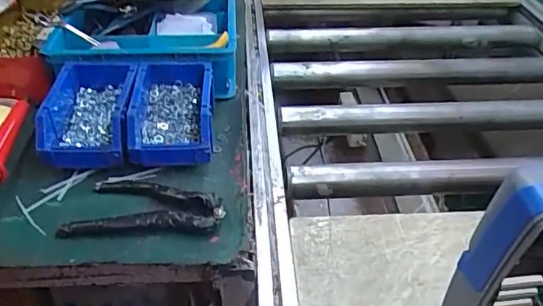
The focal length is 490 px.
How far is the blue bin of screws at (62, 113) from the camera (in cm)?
64.9
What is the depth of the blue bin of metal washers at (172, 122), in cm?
66.4
